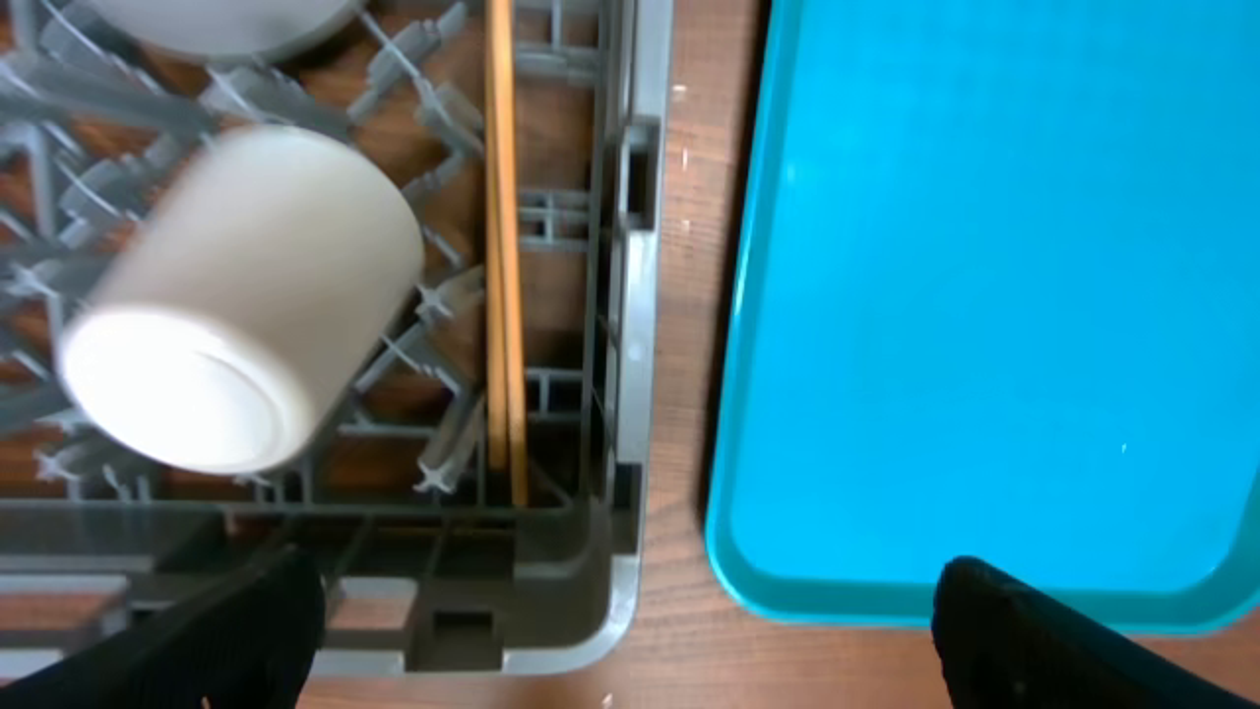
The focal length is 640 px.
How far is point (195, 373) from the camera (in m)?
0.150
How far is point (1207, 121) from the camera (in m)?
0.287
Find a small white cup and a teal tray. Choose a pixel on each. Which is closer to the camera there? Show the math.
Small white cup: at (247, 298), depth: about 15.1 cm
Teal tray: at (991, 381), depth: about 30.2 cm
Compare the depths: 15.1 < 30.2
Closer: small white cup
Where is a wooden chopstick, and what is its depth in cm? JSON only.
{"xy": [501, 87], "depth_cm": 22.3}
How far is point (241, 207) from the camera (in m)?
0.167
